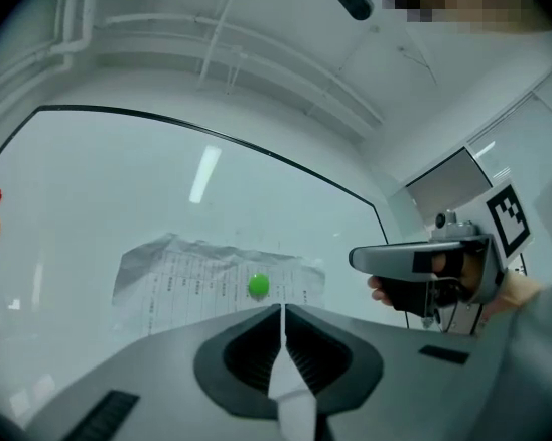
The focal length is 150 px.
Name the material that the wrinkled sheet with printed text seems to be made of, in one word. Paper
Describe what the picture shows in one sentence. A wide-angle view from a gripper faces a whiteboard where a round green magnet sits over a crumpled printed sheet, while a hand at the right holds another gripper device with a black-and-white square marker.
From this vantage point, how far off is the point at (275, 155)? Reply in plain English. Depth: 380 millimetres.
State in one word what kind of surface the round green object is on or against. Whiteboard
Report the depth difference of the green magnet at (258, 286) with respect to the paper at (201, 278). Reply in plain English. 26 millimetres farther.
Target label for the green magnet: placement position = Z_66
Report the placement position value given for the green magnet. Z_66
